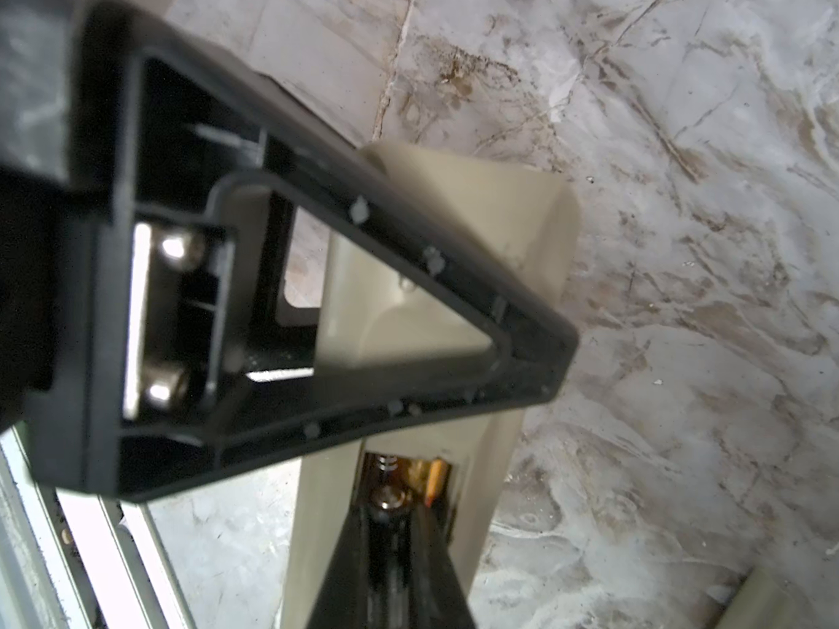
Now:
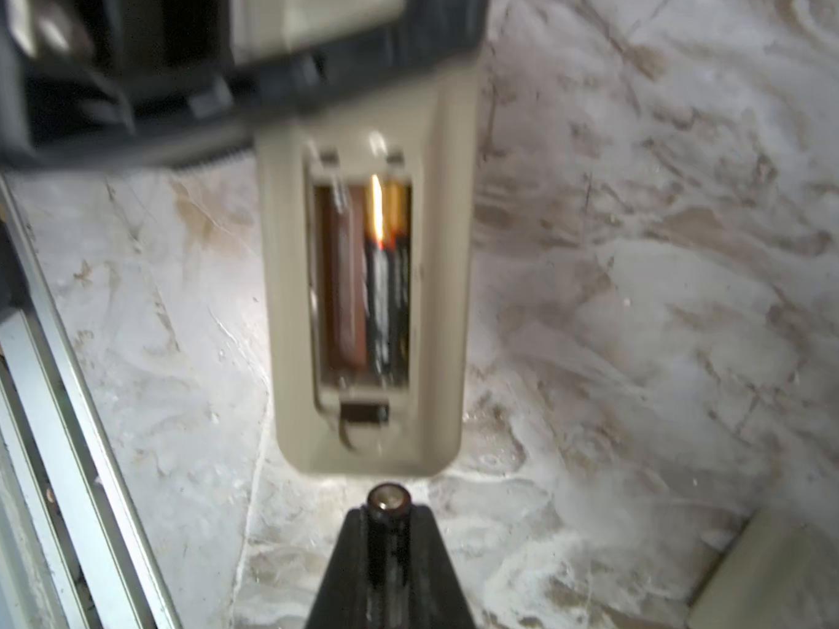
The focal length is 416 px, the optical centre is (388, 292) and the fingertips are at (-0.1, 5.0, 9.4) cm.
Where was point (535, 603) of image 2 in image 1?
out of view
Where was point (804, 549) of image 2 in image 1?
[787, 603]
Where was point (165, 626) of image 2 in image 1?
out of view
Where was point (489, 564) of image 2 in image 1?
[522, 613]
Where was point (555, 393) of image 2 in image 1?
[591, 459]
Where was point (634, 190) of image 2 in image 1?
[671, 281]
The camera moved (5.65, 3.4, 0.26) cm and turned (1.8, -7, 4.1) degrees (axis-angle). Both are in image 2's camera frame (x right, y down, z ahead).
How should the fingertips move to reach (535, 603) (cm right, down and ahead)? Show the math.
Same point in image 1: out of view, so can't triangulate
Estimated depth ≈ 18.4 cm
Right of the camera ≈ 6.6 cm
Down from the camera ≈ 13.0 cm
From the fingertips = (right, down, depth) - fingertips = (6.6, 13.0, 18.4) - (-0.1, 5.0, 9.4) = (6.7, 8.0, 9.0) cm
Between the fingers? no
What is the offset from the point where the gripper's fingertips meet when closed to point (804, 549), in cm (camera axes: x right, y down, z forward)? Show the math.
Same point in image 1: (787, 603)
Lens distortion: small
Without the rotation = (787, 603) rotated by (-1.8, 7, -4.1) degrees = (938, 636)
Shift in x = 938 - 804 = 134 px
Pixels from centre = 938 - 388 = 550 px
Depth = (focal length · move right - pixels from centre · move ahead) / shift = (416 · 5.65 - 550 · 0.26) / 134 = (2350.4 - 143) / 134 = 2207.4 / 134 = 16.5 cm
Right of the camera ≈ 16.6 cm
Down from the camera ≈ 9.6 cm
From the fingertips = (right, down, depth) - fingertips = (16.6, 9.6, 16.5) - (-0.1, 5.0, 9.4) = (16.7, 4.6, 7.1) cm
Between the fingers? no
